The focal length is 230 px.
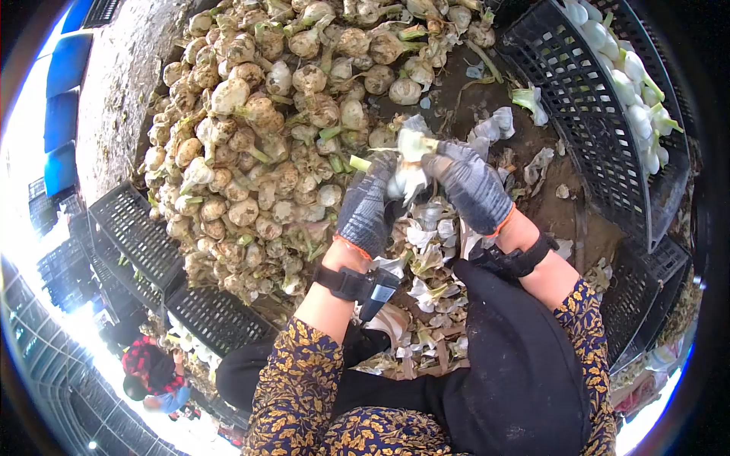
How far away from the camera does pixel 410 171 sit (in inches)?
9.87

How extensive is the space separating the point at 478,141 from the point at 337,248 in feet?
0.980

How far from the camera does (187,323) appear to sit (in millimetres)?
518

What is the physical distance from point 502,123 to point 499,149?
51 millimetres

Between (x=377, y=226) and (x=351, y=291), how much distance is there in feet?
0.266

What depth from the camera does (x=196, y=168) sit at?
30.8 centimetres

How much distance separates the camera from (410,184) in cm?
25.1

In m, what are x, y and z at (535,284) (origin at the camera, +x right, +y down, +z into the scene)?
(0.195, 0.060, 0.188)

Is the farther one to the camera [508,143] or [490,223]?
[508,143]

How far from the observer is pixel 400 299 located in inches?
22.35

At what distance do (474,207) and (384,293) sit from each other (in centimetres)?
15.5

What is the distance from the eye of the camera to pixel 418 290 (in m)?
0.518

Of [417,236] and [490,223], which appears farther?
[417,236]

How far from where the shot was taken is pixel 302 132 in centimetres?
36.8

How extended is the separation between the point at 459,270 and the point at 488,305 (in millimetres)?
76

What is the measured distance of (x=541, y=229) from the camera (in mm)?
396

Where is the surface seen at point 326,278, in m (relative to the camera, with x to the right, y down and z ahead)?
(-0.030, 0.058, 0.264)

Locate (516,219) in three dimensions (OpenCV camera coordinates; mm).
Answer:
(165, -8, 193)

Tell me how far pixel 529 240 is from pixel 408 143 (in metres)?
0.169

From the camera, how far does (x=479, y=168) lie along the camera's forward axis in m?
0.199
